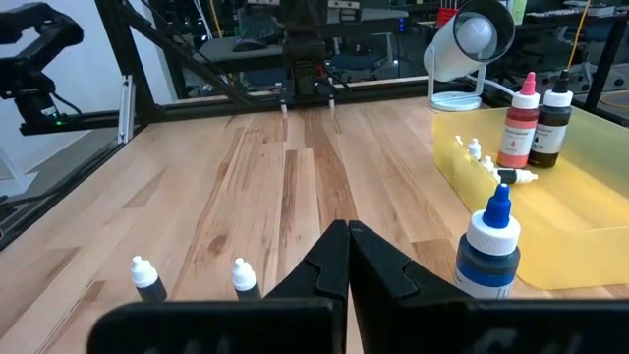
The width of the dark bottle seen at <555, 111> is 32 mm.
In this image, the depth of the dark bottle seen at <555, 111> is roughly 380 mm.
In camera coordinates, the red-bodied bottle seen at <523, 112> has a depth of 382 mm.
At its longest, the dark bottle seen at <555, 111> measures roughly 119 mm.
